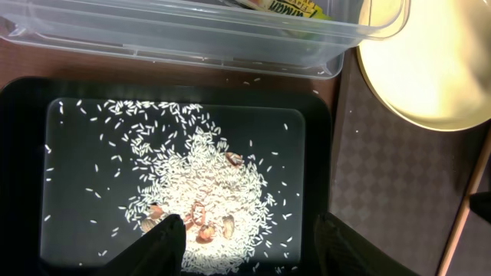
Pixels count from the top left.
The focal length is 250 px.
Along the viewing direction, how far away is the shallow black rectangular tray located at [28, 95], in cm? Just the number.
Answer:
20.6
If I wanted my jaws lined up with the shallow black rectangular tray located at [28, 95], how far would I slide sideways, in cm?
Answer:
18.3 left
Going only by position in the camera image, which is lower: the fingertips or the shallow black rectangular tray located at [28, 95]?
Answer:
the fingertips
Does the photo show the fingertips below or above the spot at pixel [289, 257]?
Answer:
above
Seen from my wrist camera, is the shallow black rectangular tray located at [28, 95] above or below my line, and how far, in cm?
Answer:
1.4 up
